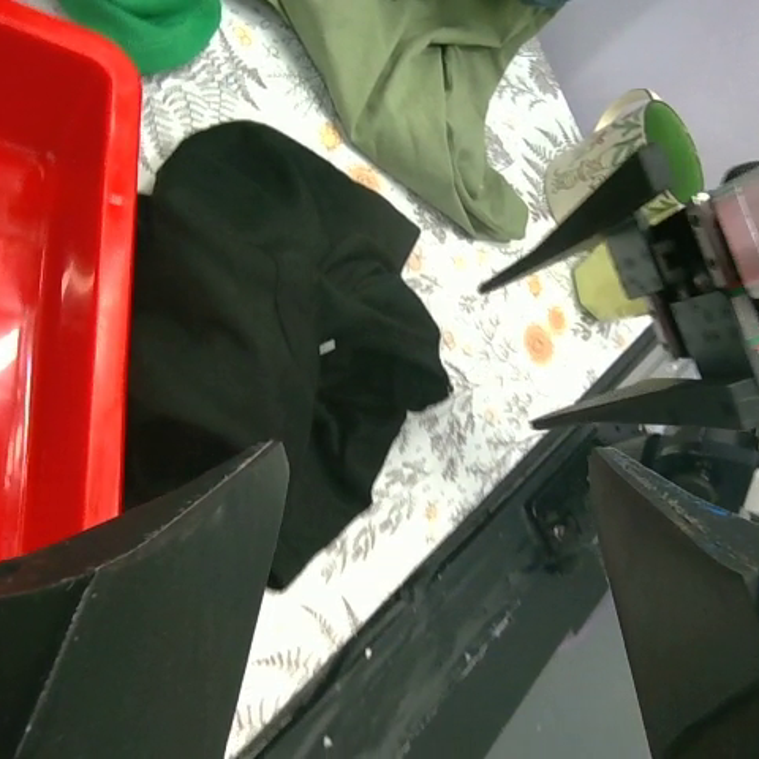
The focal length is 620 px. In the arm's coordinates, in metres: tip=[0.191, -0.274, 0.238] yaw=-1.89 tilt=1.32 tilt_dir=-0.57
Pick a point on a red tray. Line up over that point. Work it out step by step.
Red tray: at (45, 95)
Going straight down, the gripper lands at: (137, 530)
Error right in the image ~ -0.084 m
Error up in the image ~ 0.175 m
Image right, in the arm's axes = (cos(yaw), sin(yaw)) = (cos(-1.89), sin(-1.89)) = (-0.314, -0.949)
Image up, in the arm's axes = (-sin(yaw), cos(yaw)) = (0.949, -0.314)
Move = error right * image right + error up * image up = -0.084 * (-0.314, -0.949) + 0.175 * (0.949, -0.314) = (0.192, 0.025) m
Target = tip + move = (0.191, -0.274) + (0.192, 0.025) = (0.383, -0.249) m
Length of the move = sqrt(0.192**2 + 0.025**2) = 0.194 m
Lined up before the move (within 0.02 m)? 0.194 >= 0.02, so no
